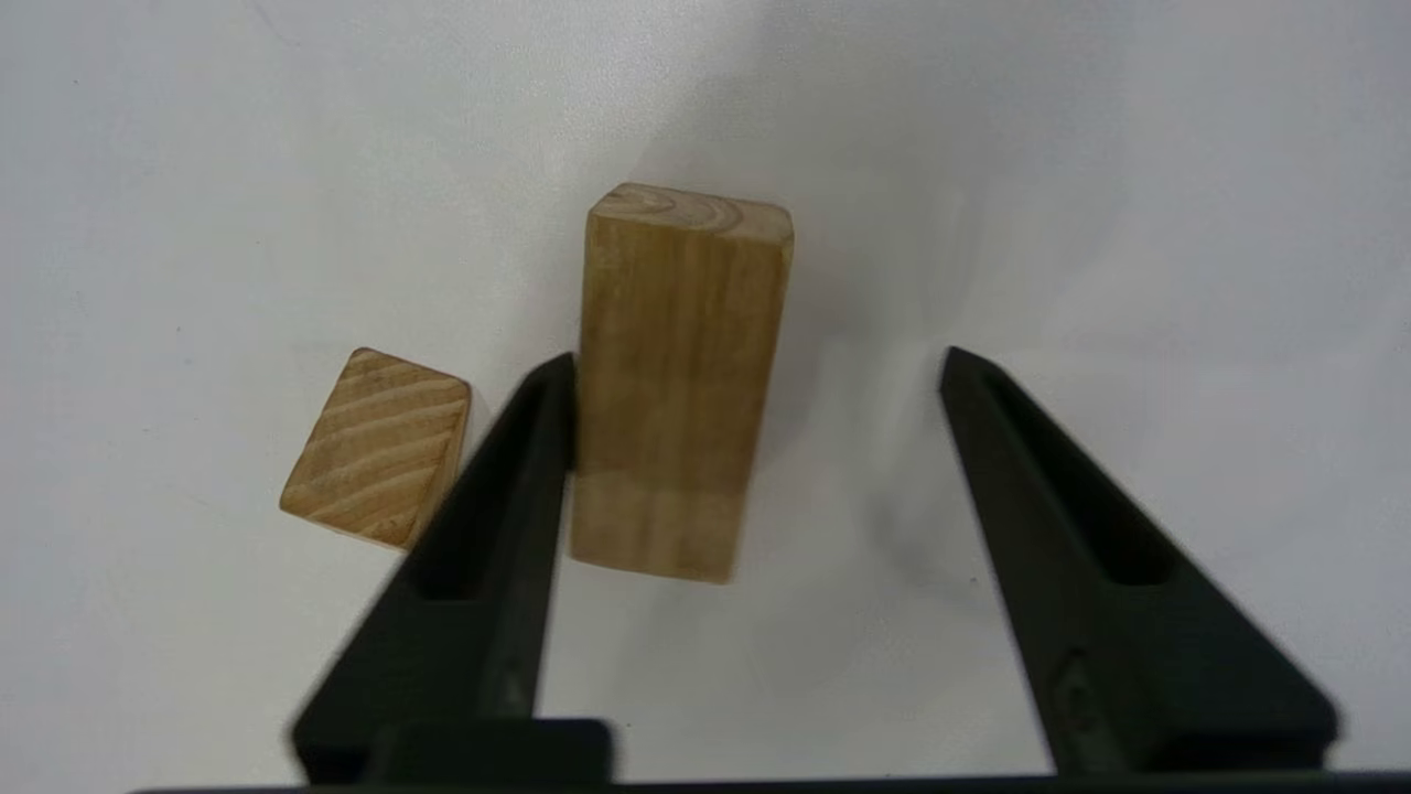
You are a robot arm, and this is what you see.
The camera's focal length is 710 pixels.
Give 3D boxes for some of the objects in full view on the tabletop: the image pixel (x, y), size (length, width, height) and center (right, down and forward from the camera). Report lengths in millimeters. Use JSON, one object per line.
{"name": "rectangular wooden block", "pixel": [684, 293], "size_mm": [63, 29, 30], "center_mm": [-4, -3, 125]}

